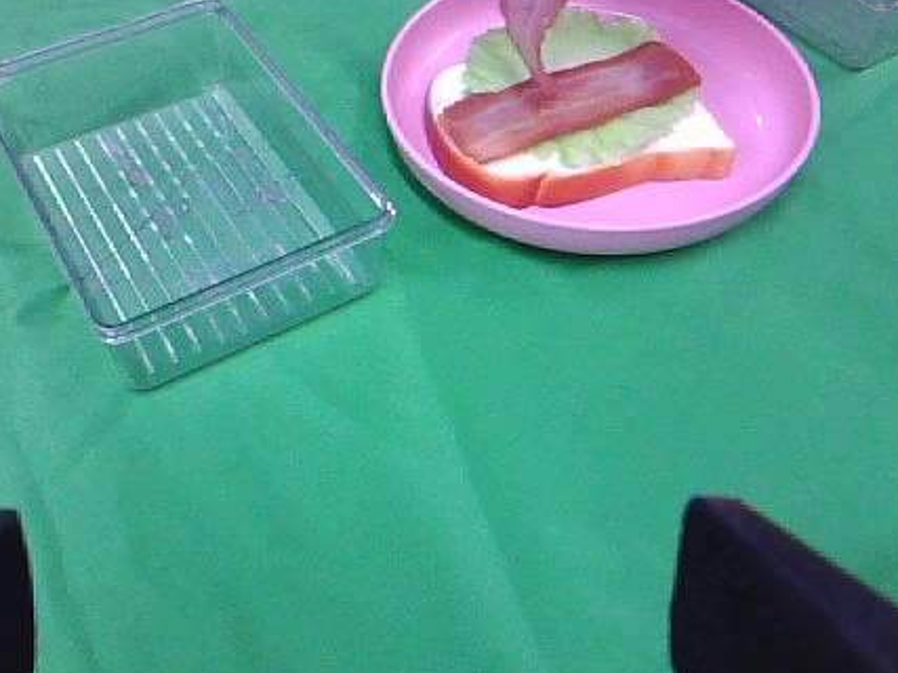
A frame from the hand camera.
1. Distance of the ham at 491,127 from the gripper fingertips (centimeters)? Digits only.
39.8
